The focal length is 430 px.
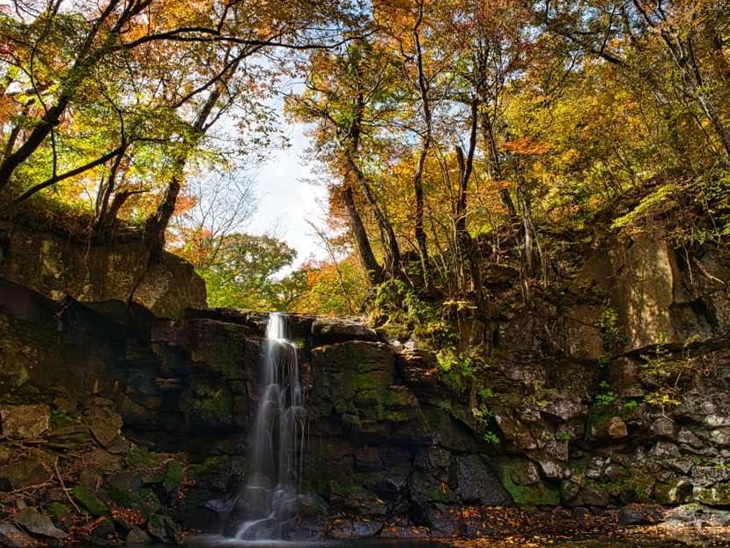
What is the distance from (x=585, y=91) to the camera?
53.6 feet

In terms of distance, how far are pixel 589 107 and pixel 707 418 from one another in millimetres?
9612

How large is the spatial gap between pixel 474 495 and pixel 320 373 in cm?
435

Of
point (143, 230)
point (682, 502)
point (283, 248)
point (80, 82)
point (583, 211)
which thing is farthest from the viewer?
point (283, 248)

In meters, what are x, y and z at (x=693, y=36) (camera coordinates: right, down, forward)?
(8.94, -6.48, 12.38)

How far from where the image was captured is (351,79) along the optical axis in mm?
13191

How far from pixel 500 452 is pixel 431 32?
1188cm

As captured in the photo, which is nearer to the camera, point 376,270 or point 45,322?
point 45,322

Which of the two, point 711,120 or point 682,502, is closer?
point 682,502

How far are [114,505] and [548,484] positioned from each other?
9398 millimetres

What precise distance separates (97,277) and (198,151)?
4013 millimetres

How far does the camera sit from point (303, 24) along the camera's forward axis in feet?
30.4

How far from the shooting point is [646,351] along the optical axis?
10837 millimetres

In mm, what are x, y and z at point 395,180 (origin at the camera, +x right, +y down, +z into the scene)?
(970, -3058, 14089)

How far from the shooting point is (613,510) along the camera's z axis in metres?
9.44

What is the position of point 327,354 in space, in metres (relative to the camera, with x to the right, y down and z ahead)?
(-0.96, 2.01, 10.52)

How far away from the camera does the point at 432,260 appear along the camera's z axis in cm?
1334

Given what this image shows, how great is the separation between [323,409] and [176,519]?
3823 millimetres

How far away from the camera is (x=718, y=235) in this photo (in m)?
10.5

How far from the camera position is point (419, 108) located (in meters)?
13.8

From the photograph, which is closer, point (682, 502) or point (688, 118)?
point (682, 502)

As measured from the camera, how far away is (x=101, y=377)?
10.4 m

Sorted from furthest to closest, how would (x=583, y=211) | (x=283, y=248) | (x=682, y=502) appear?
1. (x=283, y=248)
2. (x=583, y=211)
3. (x=682, y=502)
